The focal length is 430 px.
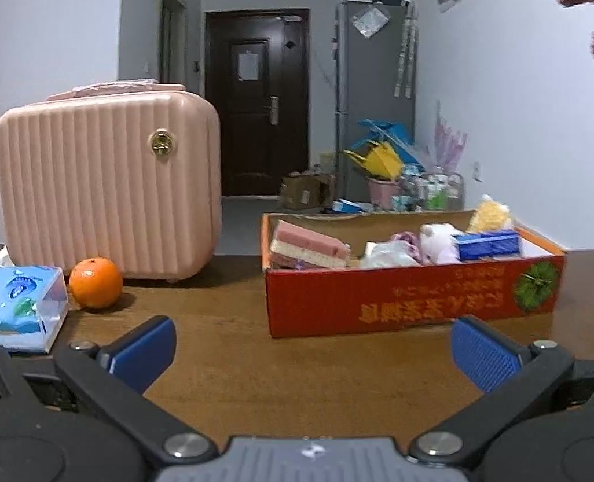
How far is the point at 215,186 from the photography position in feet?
1.889

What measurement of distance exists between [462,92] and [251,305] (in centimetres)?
190.9

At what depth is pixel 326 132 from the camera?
4714 mm

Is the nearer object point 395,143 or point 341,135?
point 395,143

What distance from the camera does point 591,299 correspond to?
454 millimetres

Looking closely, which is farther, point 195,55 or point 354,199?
point 195,55

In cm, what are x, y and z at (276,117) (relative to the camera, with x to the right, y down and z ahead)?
(-23.4, -136.6, 466.6)

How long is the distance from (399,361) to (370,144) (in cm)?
254.6

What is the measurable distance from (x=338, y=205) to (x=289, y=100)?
2051 millimetres

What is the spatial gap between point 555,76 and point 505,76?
390mm

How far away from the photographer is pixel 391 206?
2651 mm

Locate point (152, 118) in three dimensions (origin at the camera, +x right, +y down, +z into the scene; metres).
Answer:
(-0.167, -0.138, 0.465)

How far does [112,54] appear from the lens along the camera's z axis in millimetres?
2407

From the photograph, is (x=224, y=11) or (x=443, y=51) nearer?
(x=443, y=51)

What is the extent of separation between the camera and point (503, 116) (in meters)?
1.532

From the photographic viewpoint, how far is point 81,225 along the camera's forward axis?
19.67 inches

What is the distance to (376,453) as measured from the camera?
0.193ft
